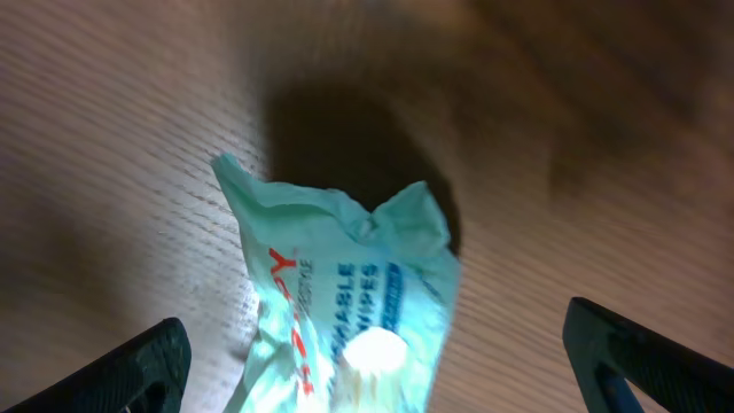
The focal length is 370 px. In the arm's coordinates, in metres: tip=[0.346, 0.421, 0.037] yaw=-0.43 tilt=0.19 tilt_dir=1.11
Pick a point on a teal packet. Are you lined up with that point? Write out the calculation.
Teal packet: at (356, 270)
Where the gripper would land: (362, 323)
Error right in the picture ≈ -0.001 m
Error up in the picture ≈ 0.015 m
Picture right, in the arm's axes = (cos(yaw), sin(yaw)) = (cos(-0.43), sin(-0.43)) = (0.909, -0.417)
Picture up, in the arm's axes = (-sin(yaw), cos(yaw)) = (0.417, 0.909)
Move = error right * picture right + error up * picture up = -0.001 * (0.909, -0.417) + 0.015 * (0.417, 0.909) = (0.005, 0.014) m
Goal = tip + move = (0.346, 0.421) + (0.005, 0.014) = (0.351, 0.435) m
Distance to move = sqrt(0.005^2 + 0.014^2) = 0.015 m
Lined up (within 0.02 m)? 0.015 < 0.02, so yes
